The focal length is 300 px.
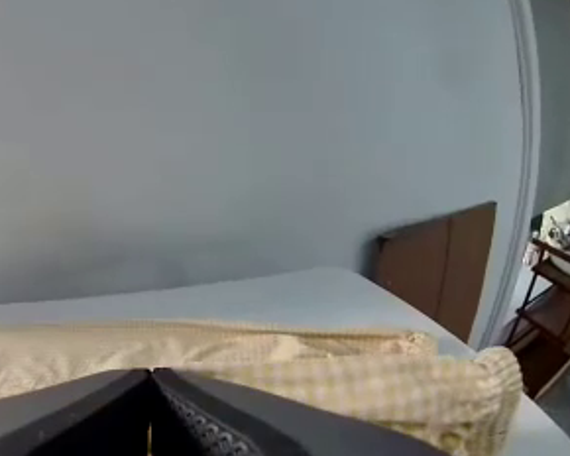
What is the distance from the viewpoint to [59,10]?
332 millimetres

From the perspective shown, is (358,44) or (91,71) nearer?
(91,71)

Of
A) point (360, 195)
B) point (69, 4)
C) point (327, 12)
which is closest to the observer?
point (69, 4)

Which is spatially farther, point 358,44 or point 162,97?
point 358,44

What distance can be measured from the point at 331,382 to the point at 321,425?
0.19 metres

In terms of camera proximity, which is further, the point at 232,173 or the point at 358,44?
the point at 358,44

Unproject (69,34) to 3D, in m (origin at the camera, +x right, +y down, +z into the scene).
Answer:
(-0.323, -0.337, 0.352)

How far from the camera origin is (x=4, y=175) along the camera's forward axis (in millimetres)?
347

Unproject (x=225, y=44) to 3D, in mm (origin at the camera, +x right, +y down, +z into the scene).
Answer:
(-85, -334, 492)

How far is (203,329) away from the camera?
329 millimetres

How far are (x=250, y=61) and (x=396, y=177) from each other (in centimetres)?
45.1

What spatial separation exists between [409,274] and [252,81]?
24.71 inches

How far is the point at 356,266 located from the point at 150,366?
0.61 meters

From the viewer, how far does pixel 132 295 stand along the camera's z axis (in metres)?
0.41

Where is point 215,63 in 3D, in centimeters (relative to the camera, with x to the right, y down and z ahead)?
(-10.6, -29.6, 49.2)

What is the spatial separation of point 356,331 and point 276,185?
362mm

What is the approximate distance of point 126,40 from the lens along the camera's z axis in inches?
15.91

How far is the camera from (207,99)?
19.72 inches

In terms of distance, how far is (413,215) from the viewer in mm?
847

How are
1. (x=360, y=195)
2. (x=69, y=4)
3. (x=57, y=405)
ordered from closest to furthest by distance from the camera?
(x=57, y=405)
(x=69, y=4)
(x=360, y=195)

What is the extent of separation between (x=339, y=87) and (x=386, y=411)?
0.60m

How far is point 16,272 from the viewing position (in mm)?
390

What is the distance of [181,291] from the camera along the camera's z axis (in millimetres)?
426
